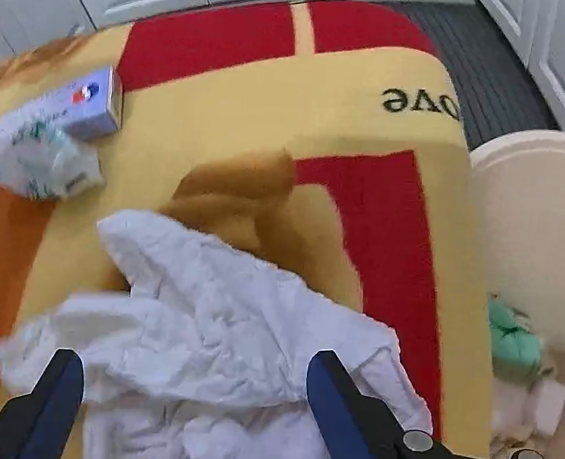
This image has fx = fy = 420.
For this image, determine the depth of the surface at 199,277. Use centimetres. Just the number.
13.5
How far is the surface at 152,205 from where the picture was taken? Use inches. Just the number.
7.3
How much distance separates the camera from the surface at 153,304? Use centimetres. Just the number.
13.3
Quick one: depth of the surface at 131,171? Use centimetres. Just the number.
19.9
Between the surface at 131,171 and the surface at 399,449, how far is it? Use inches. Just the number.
7.0
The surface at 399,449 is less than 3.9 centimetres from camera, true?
no
